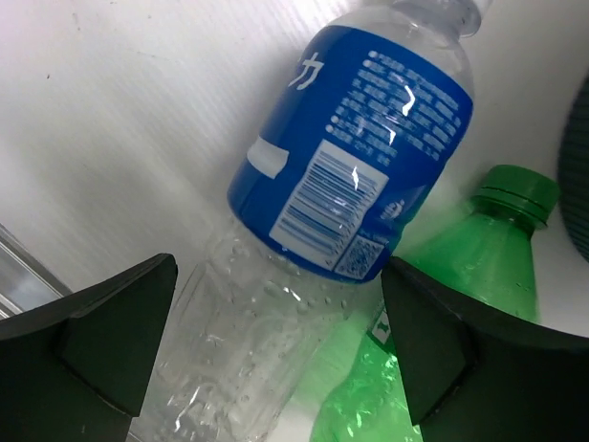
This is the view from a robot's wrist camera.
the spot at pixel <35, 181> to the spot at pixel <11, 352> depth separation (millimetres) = 92
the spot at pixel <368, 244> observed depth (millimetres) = 121
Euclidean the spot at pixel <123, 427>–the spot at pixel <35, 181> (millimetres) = 109
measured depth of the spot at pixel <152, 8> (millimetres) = 140
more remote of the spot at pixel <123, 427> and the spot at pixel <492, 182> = spot at pixel <492, 182>
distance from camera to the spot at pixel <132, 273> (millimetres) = 119
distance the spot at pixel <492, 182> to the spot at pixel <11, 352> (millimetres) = 172
